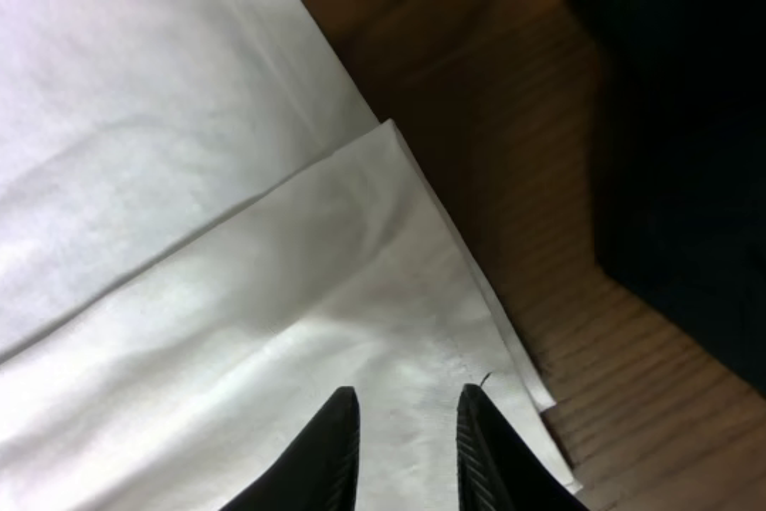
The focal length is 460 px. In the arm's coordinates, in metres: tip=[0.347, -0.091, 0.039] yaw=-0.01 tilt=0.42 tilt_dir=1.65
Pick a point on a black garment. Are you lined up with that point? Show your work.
Black garment: pixel (729, 206)
Spot straight below the gripper: (414, 363)
Offset right in the picture ≈ 0.076 m
Offset up in the picture ≈ 0.046 m
Picture right, in the arm's axes = (cos(yaw), sin(yaw)) = (cos(-0.01), sin(-0.01)) = (1.000, -0.010)
Picture up, in the arm's axes = (-sin(yaw), cos(yaw)) = (0.010, 1.000)
Move = offset right · picture right + offset up · picture up = 0.076 · (1.000, -0.010) + 0.046 · (0.010, 1.000) = (0.076, 0.045) m
Target = tip + move = (0.347, -0.091) + (0.076, 0.045) = (0.423, -0.046) m
Length of the move = √(0.076² + 0.045²) = 0.088 m
Lined up (within 0.02 m)? 0.088 ≥ 0.02, so no
